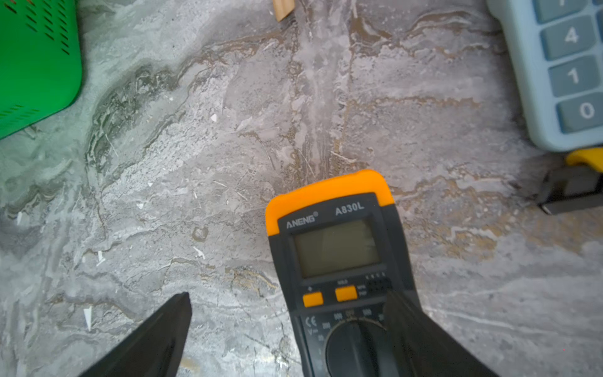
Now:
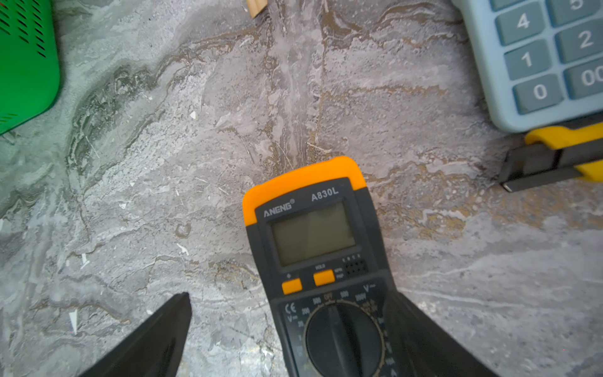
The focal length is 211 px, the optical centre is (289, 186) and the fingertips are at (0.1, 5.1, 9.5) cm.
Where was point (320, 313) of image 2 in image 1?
[342, 329]
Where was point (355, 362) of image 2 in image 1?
out of view
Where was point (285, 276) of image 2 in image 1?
[306, 288]
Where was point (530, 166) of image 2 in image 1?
[572, 189]
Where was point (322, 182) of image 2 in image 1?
[347, 196]
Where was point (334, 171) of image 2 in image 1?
[360, 185]
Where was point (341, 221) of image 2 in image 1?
[366, 238]
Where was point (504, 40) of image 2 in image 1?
[549, 54]
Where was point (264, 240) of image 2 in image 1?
[286, 252]
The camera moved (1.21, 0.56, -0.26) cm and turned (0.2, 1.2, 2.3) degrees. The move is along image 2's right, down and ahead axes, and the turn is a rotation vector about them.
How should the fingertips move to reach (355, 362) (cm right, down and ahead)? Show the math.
In image 1: out of view, so can't triangulate
Depth by eye ≈ 9.9 cm
Right of the camera ≈ 3.1 cm
Down from the camera ≈ 7.8 cm
Offset = (right, down, depth) - fingertips = (3.1, 7.8, 9.9) - (0.1, 5.1, 9.5) = (3.0, 2.7, 0.4) cm
Between the fingers? no
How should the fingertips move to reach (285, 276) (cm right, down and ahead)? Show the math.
In image 1: (306, 288)
Lens distortion: small
Without the rotation = (306, 288) rotated by (-0.2, -1.2, -2.3) degrees = (306, 288)
Parallax in x = 306 - 285 = 21 px
Pixels from centre = 306 - 289 = 17 px
Depth = (focal length × move right - pixels from centre × move ahead) / parallax = (211 × 1.21 - 17 × (-0.26)) / 21 = (255.31 - (-4.42)) / 21 = 259.73 / 21 = 12.4 cm
Right of the camera ≈ -0.2 cm
Down from the camera ≈ 4.9 cm
Offset = (right, down, depth) - fingertips = (-0.2, 4.9, 12.4) - (0.1, 5.1, 9.5) = (-0.3, -0.2, 2.9) cm
Between the fingers? no
